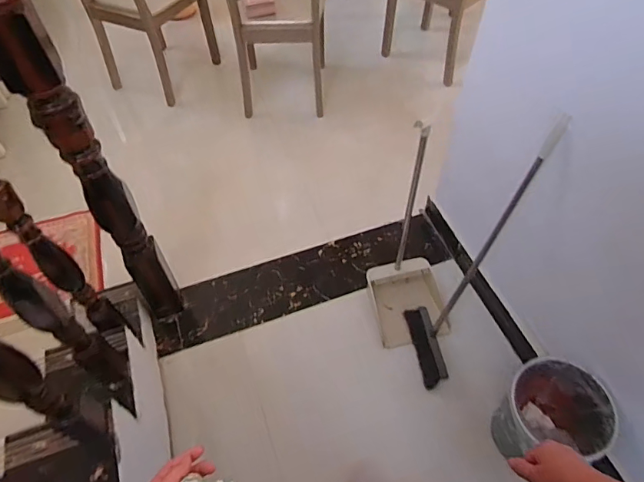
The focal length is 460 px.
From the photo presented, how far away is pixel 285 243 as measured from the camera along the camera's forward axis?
1.66m

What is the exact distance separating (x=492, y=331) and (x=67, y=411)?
3.808ft

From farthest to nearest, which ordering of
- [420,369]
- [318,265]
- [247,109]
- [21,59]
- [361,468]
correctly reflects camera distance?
[247,109]
[318,265]
[420,369]
[361,468]
[21,59]

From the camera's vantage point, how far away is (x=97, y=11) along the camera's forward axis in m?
1.86

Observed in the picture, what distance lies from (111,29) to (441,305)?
180.5 centimetres

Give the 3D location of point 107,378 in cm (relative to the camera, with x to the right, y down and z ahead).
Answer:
(-48.4, 31.0, 104.3)

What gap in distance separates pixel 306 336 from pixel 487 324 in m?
0.56

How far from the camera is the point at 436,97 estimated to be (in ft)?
7.37

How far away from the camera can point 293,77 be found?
2.04 metres

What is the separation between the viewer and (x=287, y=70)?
2054 mm

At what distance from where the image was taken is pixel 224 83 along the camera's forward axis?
222.2 cm

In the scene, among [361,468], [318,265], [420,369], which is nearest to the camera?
[361,468]

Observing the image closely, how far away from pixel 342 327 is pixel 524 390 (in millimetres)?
544

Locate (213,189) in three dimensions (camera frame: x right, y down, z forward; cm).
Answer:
(-49.3, -23.2, 209.1)

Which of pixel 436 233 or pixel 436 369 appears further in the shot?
pixel 436 233

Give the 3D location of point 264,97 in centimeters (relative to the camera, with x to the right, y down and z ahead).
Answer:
(-25.5, -64.1, 205.3)

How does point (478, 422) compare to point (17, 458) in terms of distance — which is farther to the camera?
point (478, 422)

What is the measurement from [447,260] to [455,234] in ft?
0.37

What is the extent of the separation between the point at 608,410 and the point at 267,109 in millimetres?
1663

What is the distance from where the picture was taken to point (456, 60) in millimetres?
2033

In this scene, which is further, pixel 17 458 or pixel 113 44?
pixel 113 44

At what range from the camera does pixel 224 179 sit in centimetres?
206.9

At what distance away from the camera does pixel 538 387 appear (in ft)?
3.76
